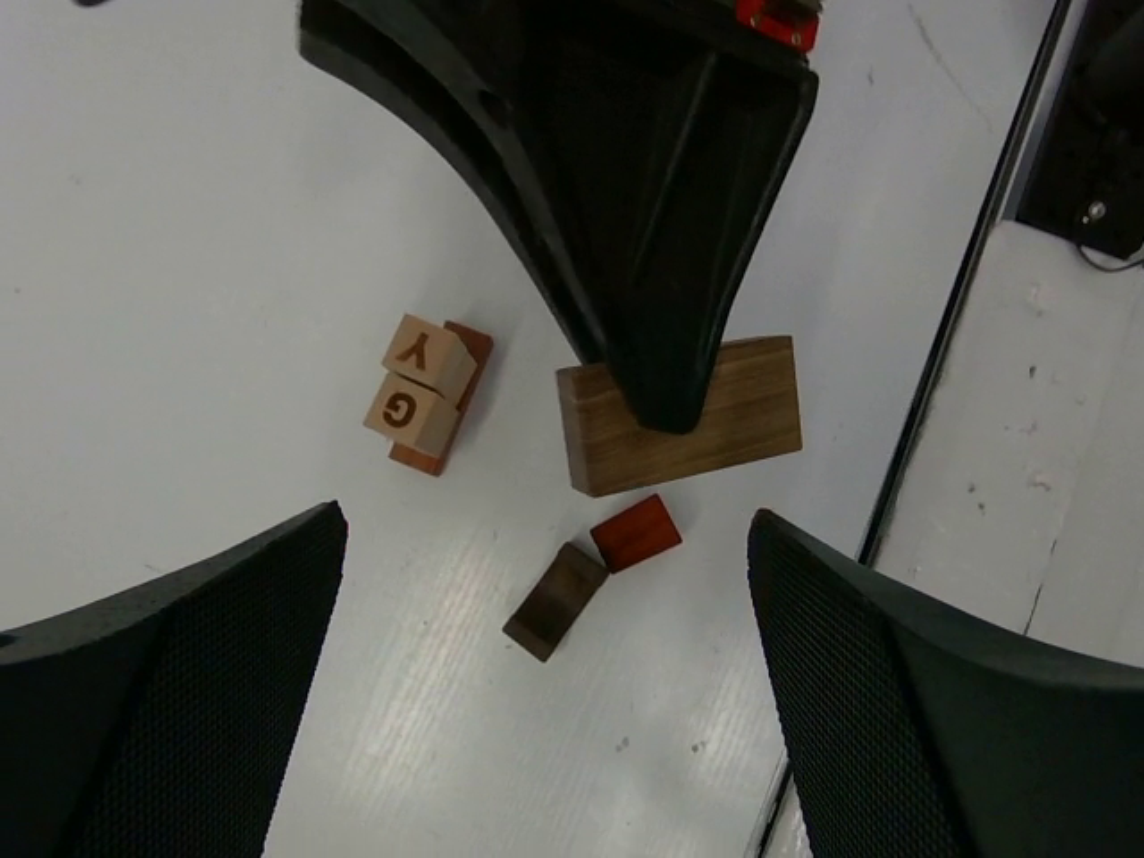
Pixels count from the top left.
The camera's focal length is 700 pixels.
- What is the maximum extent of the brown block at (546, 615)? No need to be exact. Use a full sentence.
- The estimate for the length of the brown block at (546, 615) is 59 millimeters.
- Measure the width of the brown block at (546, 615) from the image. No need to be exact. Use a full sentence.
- In reality, the brown block at (546, 615) is 29 millimeters wide.
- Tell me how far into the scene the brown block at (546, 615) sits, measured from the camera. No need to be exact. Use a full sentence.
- The z-distance from the camera to the brown block at (546, 615) is 390 millimeters.
